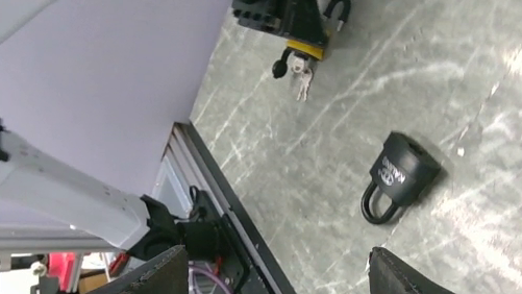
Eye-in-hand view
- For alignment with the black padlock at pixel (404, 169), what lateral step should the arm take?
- Right: 103 mm.
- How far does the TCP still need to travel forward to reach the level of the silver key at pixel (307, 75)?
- 377 mm.
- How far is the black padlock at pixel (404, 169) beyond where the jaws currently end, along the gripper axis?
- 176 mm.
